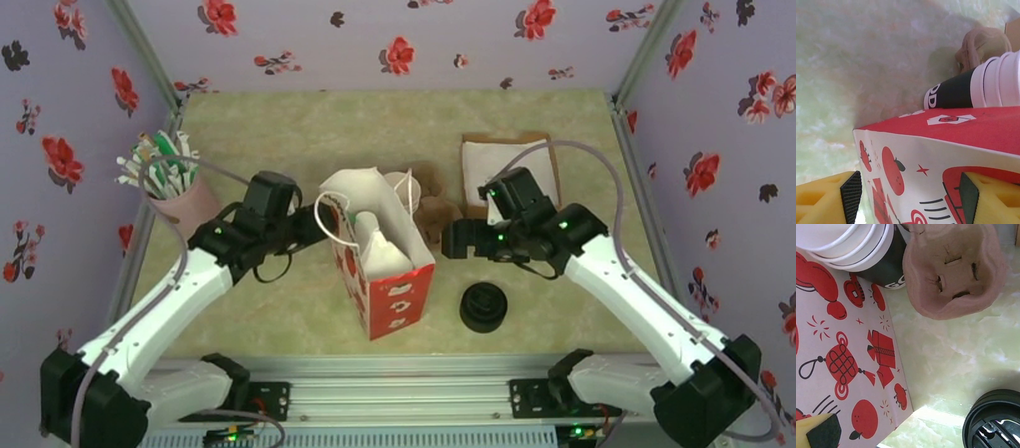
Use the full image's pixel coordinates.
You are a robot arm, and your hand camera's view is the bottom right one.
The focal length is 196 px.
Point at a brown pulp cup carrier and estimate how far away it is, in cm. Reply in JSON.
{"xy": [952, 269], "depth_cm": 24.4}
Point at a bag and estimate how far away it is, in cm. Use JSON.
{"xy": [812, 349], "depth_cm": 15.8}
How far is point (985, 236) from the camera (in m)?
0.192
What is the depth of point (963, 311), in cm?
20.2
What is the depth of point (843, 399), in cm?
16.3
